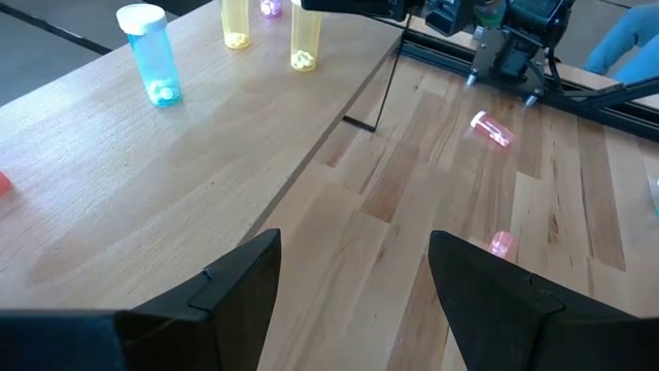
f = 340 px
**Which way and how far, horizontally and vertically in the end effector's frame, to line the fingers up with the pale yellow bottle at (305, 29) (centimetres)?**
Shift 3.2 centimetres to the left and 8.4 centimetres up.

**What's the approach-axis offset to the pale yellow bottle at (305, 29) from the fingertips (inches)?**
Estimated 7.5 inches.

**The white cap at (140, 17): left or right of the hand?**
Going by the photo, left.

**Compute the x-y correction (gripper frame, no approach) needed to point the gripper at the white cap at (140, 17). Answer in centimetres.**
The sideways and vertical offset from the gripper's axis to the white cap at (140, 17) is 12.4 centimetres to the left and 8.4 centimetres up.

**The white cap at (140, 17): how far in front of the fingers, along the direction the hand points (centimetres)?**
About 12.3 centimetres, forward only.

